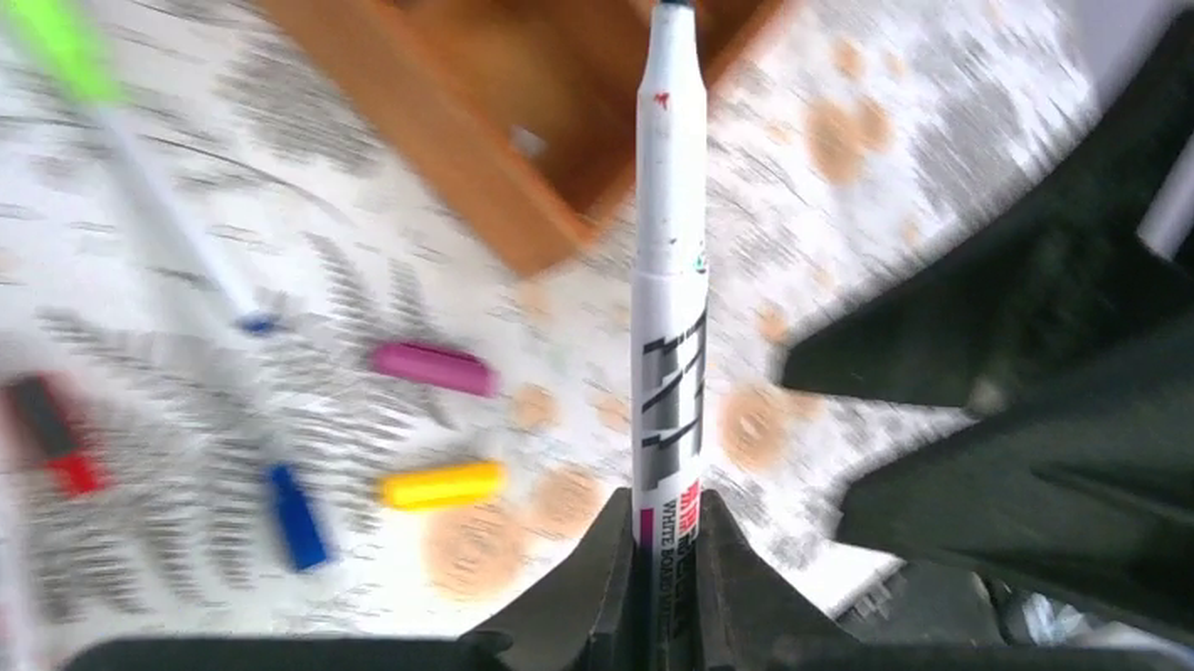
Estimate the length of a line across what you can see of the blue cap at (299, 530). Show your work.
True span ≈ 3.3 cm
Opposite edges: (274, 467), (313, 565)
Span in pixels = √((313 - 274)² + (565 - 467)²) = 105 px
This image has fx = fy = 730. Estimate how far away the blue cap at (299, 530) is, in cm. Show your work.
Depth = focal length × true span / span in pixels = 730 × 3.3 / 105 = 22.9 cm
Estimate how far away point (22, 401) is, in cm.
18.3
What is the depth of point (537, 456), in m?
0.280
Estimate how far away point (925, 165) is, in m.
0.455
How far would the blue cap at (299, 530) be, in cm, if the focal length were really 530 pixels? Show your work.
Depth = focal length × true span / span in pixels = 530 × 3.3 / 105 = 16.7 cm
